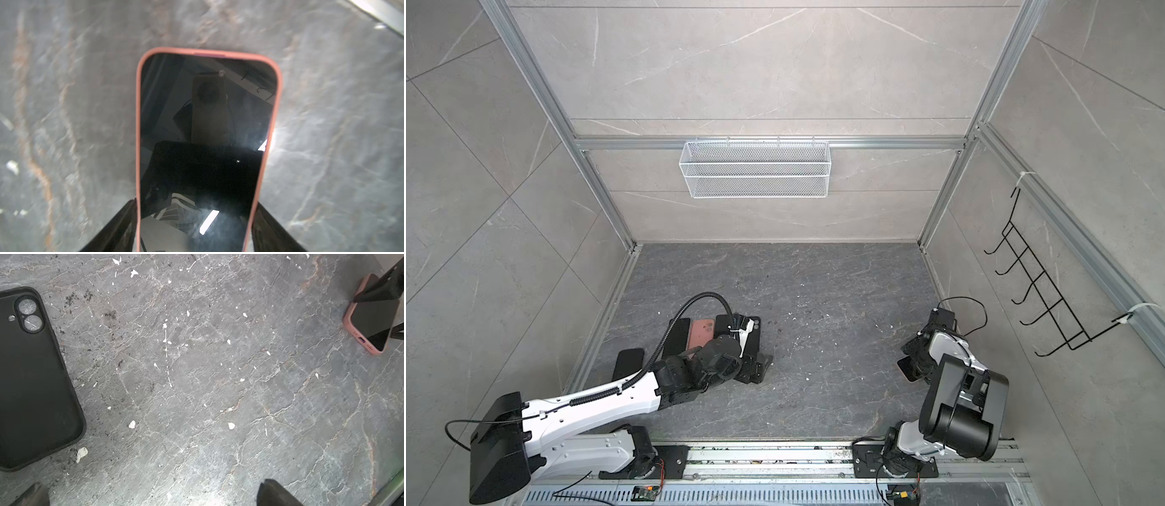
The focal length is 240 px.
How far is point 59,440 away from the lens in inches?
7.50

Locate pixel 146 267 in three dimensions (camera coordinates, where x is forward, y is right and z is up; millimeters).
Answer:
(279, -71, 132)

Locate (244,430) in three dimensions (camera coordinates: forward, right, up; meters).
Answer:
(0.285, 0.045, -0.053)

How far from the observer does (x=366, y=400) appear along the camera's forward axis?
0.394 m

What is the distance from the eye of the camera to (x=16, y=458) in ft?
0.564

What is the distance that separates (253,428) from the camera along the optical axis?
291mm

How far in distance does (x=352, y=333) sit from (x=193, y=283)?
0.893ft

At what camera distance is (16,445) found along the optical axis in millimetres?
174

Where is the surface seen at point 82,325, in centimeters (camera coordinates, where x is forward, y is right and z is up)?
(22.5, -12.6, 5.4)

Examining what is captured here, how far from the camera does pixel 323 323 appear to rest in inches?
15.73

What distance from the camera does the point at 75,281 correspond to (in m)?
0.232

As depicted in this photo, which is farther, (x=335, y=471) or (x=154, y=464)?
(x=335, y=471)

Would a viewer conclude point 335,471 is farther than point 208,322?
Yes

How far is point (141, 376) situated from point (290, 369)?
0.672 feet

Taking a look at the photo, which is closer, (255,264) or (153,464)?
(153,464)

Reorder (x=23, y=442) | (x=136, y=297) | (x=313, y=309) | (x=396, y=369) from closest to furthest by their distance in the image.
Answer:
1. (x=23, y=442)
2. (x=136, y=297)
3. (x=313, y=309)
4. (x=396, y=369)

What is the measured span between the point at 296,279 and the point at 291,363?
14.2cm

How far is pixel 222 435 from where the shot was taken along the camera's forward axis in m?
0.270

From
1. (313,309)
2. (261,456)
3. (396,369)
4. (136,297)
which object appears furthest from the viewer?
(396,369)

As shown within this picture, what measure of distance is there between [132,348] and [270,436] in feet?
0.613

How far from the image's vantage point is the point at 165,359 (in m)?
0.260

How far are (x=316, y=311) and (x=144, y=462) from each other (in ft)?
1.101

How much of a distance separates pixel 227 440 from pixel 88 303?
0.677ft
